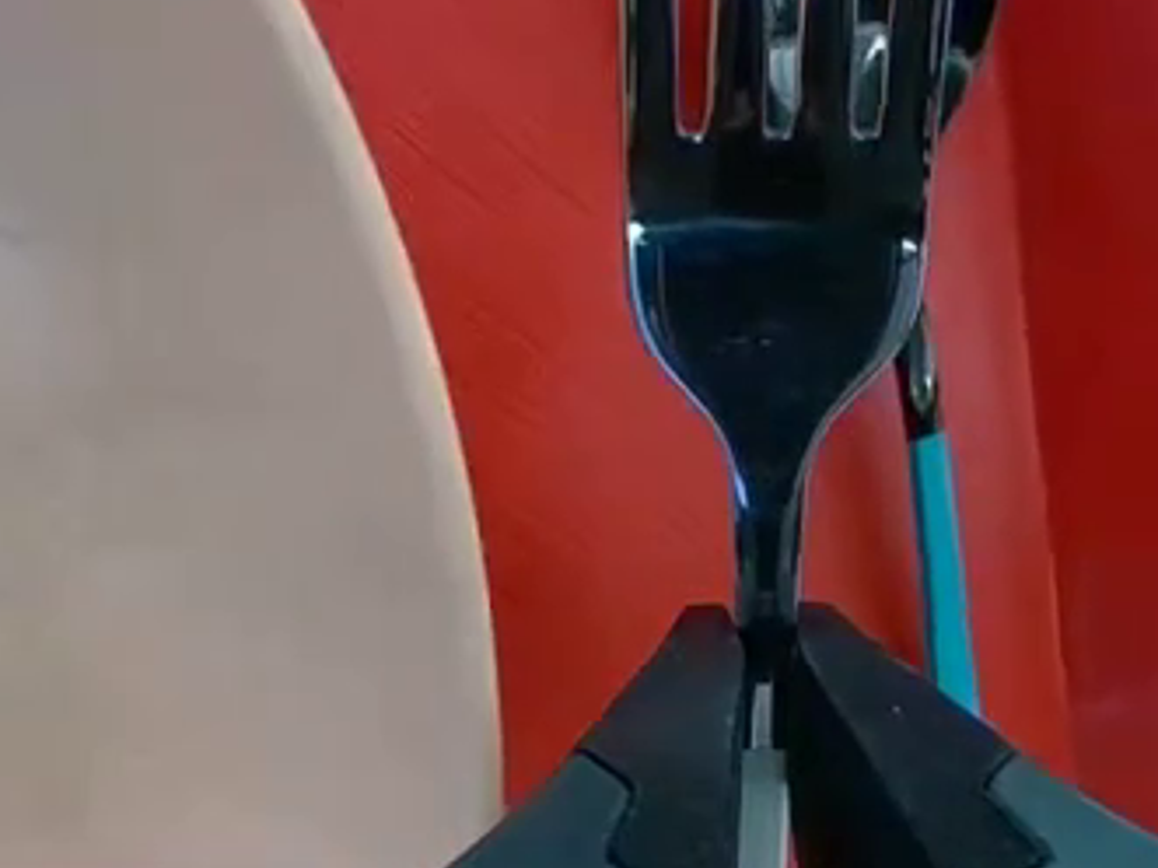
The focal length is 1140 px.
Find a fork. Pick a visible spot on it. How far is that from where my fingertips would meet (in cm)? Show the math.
Where the fingertips would meet: at (770, 662), depth ≈ 11.0 cm
Fork: at (778, 197), depth ≈ 9.4 cm
Forward = object depth − fingertip depth = 9.4 − 11.0 = -1.6 cm
Right of the fingertips ≈ -0.1 cm
Down from the fingertips ≈ -4.1 cm
Straight-line distance = √(forward² + right² + down²) = √((-1.6)² + (-0.1)² + (-4.1)²) = 4.4 cm
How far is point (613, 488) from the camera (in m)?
0.133
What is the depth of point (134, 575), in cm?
9.4
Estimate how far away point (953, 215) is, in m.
0.153
